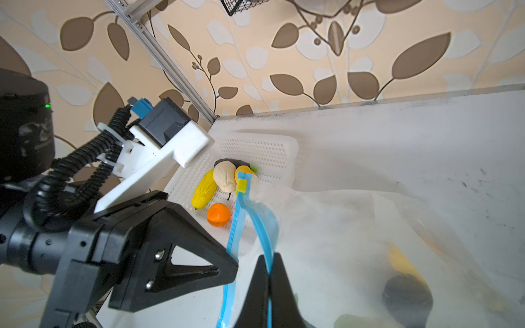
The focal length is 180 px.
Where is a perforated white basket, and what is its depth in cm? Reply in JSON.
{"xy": [267, 151], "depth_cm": 47.8}
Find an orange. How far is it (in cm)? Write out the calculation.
Position in the image: (219, 213)
Opposite edges: (209, 222), (227, 207)
Size in the image = √((227 − 209)² + (222 − 207)²) = 23 px
Physical size ≈ 5.6 cm
Depth = focal length × physical size ÷ size in the image = 180 × 5.6 ÷ 23 = 43.8 cm
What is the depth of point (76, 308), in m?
0.104
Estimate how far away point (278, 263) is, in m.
0.084
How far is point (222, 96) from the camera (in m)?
0.752
